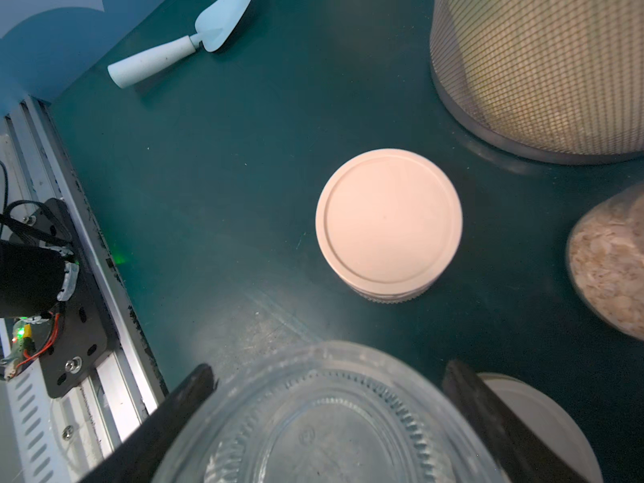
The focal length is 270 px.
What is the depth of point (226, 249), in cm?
25.4
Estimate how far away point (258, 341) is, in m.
0.222
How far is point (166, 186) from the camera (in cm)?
29.4
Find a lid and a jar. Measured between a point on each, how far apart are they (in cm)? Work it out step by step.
Lid: at (389, 215), depth ≈ 15.4 cm
Jar: at (638, 242), depth ≈ 14.4 cm
Gap in the image plane ≈ 13.1 cm
Depth gap = 15.4 - 14.4 = 1.0 cm
Straight-line distance = √(gap in the image plane² + depth gap²) = √(13.1² + 1.0²) = 13.1 cm
